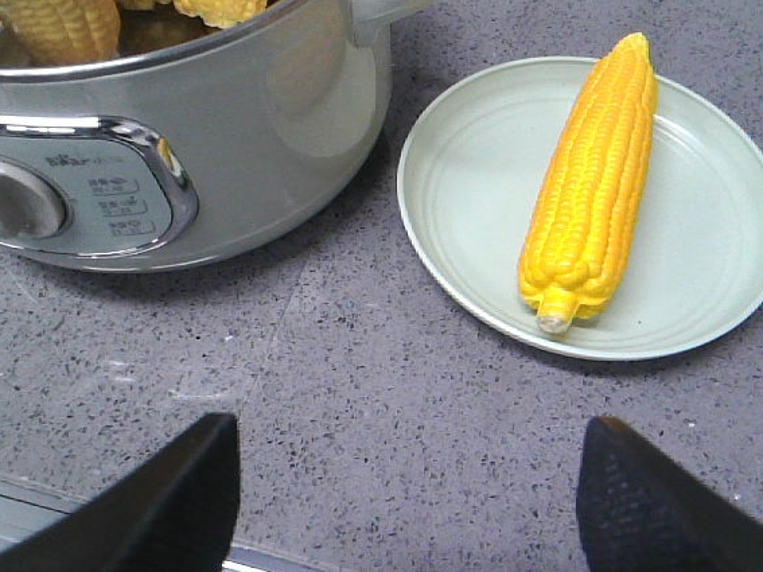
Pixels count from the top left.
Comparing the green plate at (709, 237) and the corn at (572, 261), the smaller distance from the camera belongs to the corn.
The physical width of the corn at (572, 261) comes out to 4.6 cm.
The pot at (178, 156) has a depth from the camera of 25.9 cm.
